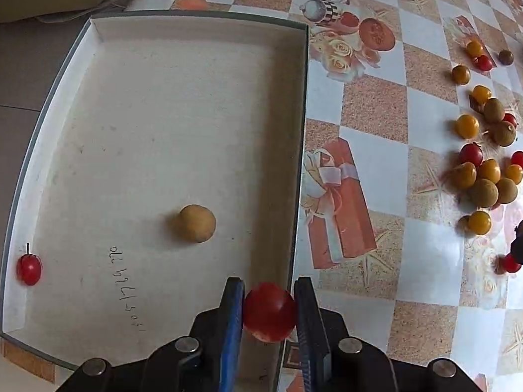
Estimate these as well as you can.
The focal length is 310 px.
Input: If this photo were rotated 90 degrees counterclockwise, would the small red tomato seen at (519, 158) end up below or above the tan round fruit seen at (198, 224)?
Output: above
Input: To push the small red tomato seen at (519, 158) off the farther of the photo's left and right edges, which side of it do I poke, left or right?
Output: right
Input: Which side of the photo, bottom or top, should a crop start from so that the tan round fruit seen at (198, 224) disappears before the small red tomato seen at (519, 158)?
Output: bottom
